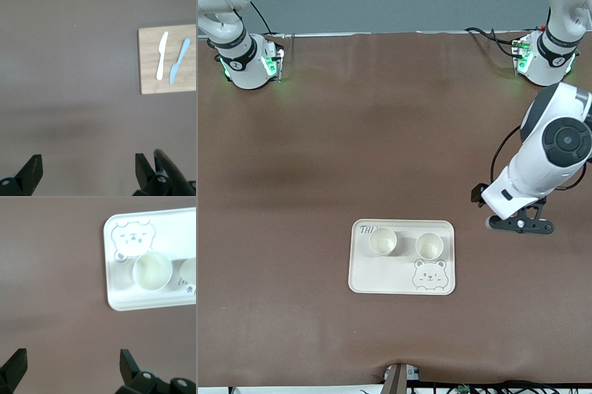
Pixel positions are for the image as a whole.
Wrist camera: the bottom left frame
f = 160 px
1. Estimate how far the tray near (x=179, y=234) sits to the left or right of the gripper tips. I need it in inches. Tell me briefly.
9in right.
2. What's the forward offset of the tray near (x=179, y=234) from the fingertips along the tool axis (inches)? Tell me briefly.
9in ahead.
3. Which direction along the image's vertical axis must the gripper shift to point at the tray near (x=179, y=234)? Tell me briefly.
Up in the wrist-cam view.
